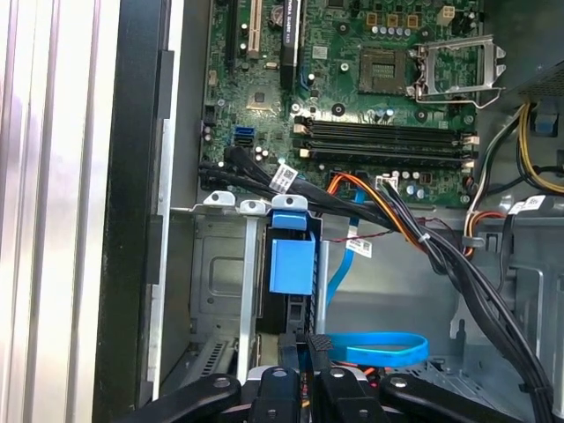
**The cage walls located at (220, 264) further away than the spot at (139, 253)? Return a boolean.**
true

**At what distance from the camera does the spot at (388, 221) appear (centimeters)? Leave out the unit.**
26.3

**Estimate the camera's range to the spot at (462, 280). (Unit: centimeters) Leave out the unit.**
23.5

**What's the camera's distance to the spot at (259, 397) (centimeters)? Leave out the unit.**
9.9

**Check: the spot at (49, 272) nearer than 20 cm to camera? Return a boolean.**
false

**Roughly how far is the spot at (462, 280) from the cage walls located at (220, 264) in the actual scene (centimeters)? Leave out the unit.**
20.0

